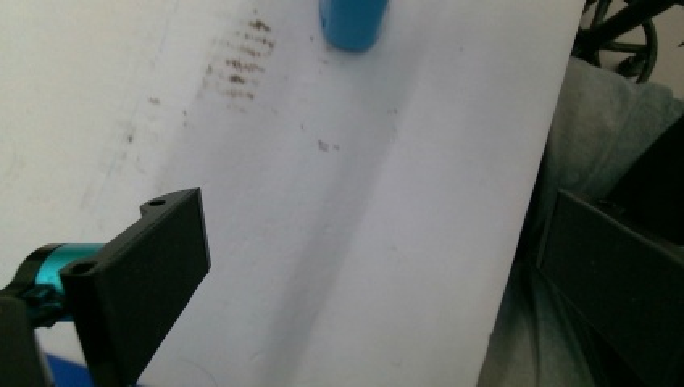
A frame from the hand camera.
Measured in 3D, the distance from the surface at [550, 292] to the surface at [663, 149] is 17.8 cm.
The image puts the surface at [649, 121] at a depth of 35.4 cm.
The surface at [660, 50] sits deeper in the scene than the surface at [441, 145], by 77.1 cm.
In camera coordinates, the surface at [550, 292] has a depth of 37.9 cm.
